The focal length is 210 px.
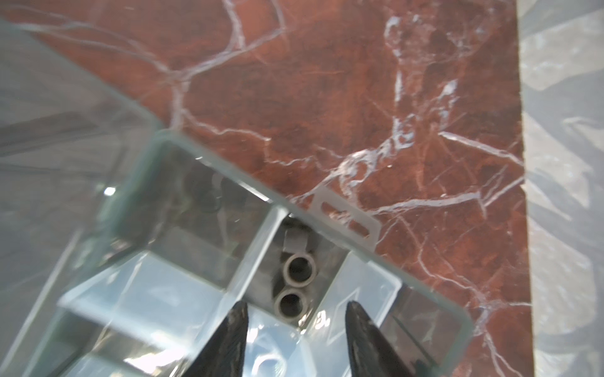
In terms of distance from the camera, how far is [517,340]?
193mm

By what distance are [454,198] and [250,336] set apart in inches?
7.31

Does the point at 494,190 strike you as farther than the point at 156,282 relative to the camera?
Yes

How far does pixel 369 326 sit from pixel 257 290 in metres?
0.10

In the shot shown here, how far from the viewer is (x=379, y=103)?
6.23 inches

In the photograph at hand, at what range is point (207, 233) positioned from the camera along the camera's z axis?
14.6cm

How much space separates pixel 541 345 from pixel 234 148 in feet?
1.26

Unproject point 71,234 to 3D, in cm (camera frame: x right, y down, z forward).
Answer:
(-14.2, 2.6, 13.5)

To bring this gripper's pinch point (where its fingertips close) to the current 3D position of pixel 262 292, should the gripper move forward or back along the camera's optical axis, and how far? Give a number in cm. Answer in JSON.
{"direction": "forward", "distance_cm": 6.0}

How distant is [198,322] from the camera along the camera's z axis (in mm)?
109

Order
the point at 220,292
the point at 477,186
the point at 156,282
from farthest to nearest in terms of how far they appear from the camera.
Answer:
1. the point at 477,186
2. the point at 220,292
3. the point at 156,282

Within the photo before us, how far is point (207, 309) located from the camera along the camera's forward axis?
0.402 ft

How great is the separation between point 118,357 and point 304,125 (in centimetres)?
19.5

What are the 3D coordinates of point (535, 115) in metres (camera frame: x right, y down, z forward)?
(0.243, -0.070, 0.214)

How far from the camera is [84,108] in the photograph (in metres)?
0.13

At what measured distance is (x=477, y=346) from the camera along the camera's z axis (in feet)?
0.61

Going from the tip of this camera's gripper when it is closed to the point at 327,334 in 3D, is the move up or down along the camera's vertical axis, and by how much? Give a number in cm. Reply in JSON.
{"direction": "down", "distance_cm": 3.4}

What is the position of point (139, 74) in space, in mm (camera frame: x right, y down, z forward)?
(-98, -68, 134)

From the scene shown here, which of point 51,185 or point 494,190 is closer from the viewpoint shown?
point 51,185

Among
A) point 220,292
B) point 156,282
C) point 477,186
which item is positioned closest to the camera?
point 156,282

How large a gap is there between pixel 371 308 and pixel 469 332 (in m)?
0.07

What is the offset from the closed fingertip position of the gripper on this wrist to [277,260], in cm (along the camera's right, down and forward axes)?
(-1.1, -0.3, 6.0)

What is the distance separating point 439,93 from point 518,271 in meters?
0.16

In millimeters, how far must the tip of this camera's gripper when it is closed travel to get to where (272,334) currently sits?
76

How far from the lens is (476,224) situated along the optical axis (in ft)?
0.58

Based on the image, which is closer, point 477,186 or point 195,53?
point 195,53

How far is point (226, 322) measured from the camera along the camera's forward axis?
7.9 centimetres
